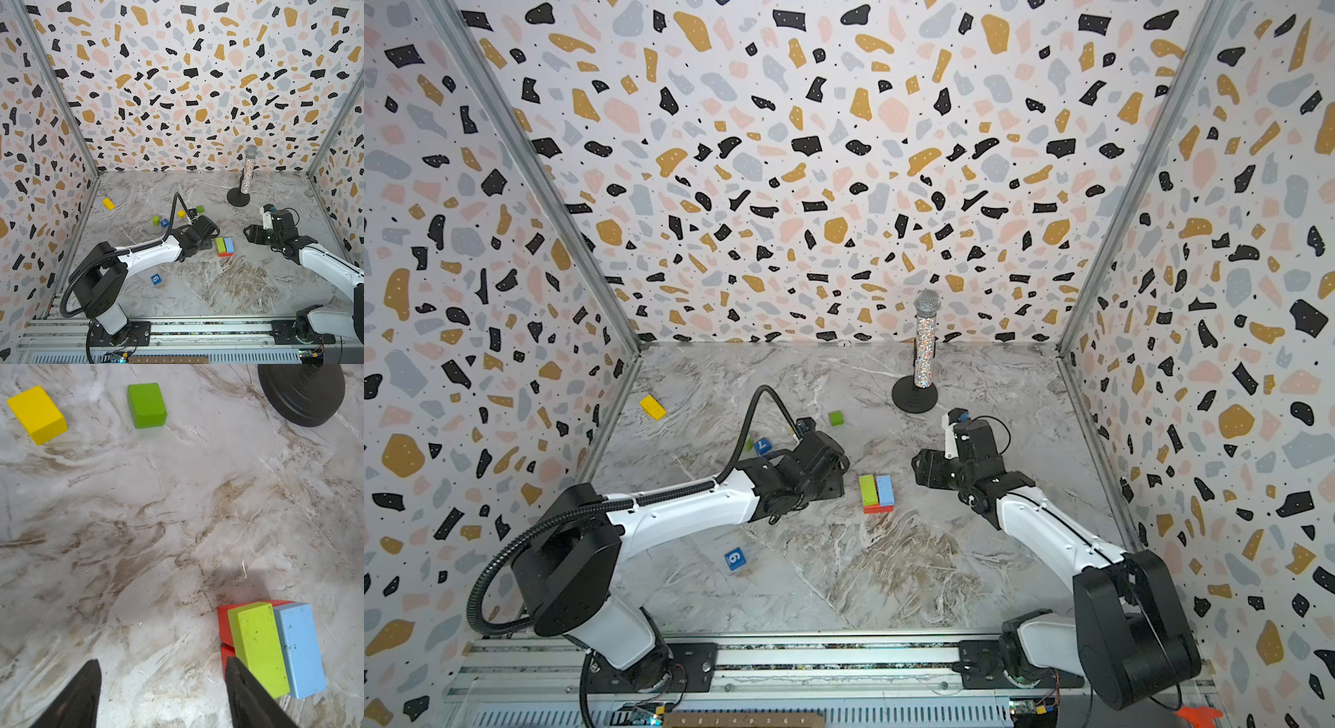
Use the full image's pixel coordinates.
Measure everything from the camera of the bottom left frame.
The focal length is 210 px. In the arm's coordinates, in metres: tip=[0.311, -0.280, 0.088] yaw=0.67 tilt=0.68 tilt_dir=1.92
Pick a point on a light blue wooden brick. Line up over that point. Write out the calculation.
Light blue wooden brick: at (298, 647)
Going straight down, the gripper lands at: (139, 639)
Offset right in the image ≈ 0.113 m
Offset up in the image ≈ -0.004 m
Image right, in the arm's axes = (cos(yaw), sin(yaw)) = (cos(0.67), sin(0.67)) = (0.784, 0.621)
Image up, in the arm's axes = (-sin(yaw), cos(yaw)) = (-0.621, 0.784)
Move = offset right × image right + offset up × image up = 0.113 × (0.784, 0.621) + (-0.004) × (-0.621, 0.784) = (0.091, 0.067) m
Goal = tip + move = (0.311, -0.280) + (0.091, 0.067) = (0.402, -0.213) m
Distance to move = √(0.091² + 0.067²) = 0.113 m
Lined up before the move (within 0.02 m)? 0.113 ≥ 0.02, so no
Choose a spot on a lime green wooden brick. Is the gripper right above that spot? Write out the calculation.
Lime green wooden brick: at (259, 647)
Going straight down, the gripper lands at: (139, 639)
Offset right in the image ≈ 0.079 m
Offset up in the image ≈ -0.001 m
Image right, in the arm's axes = (cos(yaw), sin(yaw)) = (cos(0.67), sin(0.67)) = (0.784, 0.621)
Image up, in the arm's axes = (-sin(yaw), cos(yaw)) = (-0.621, 0.784)
Move = offset right × image right + offset up × image up = 0.079 × (0.784, 0.621) + (-0.001) × (-0.621, 0.784) = (0.063, 0.048) m
Goal = tip + move = (0.311, -0.280) + (0.063, 0.048) = (0.374, -0.232) m
Distance to move = √(0.063² + 0.048²) = 0.079 m
Lined up (within 0.02 m)? 0.079 ≥ 0.02, so no
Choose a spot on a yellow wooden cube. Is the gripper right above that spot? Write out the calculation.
Yellow wooden cube: at (37, 414)
Going straight down, the gripper lands at: (139, 639)
Offset right in the image ≈ -0.085 m
Offset up in the image ≈ 0.165 m
Image right, in the arm's axes = (cos(yaw), sin(yaw)) = (cos(0.67), sin(0.67)) = (0.784, 0.621)
Image up, in the arm's axes = (-sin(yaw), cos(yaw)) = (-0.621, 0.784)
Move = offset right × image right + offset up × image up = -0.085 × (0.784, 0.621) + 0.165 × (-0.621, 0.784) = (-0.169, 0.077) m
Goal = tip + move = (0.311, -0.280) + (-0.169, 0.077) = (0.142, -0.203) m
Distance to move = √((-0.169)² + 0.077²) = 0.186 m
Lined up (within 0.02 m)? 0.186 ≥ 0.02, so no
